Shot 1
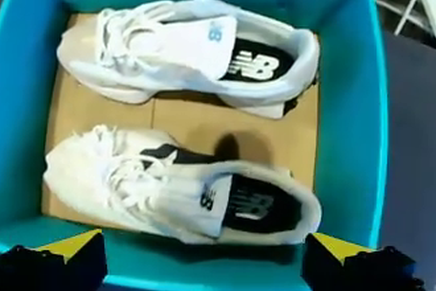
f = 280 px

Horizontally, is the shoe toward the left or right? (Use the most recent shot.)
left
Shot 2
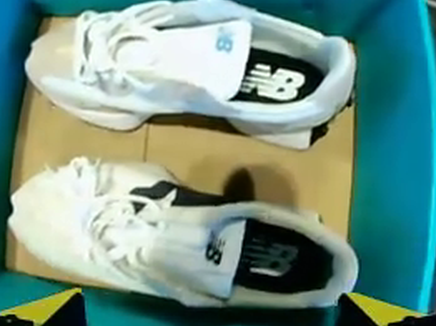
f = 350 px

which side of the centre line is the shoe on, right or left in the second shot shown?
left
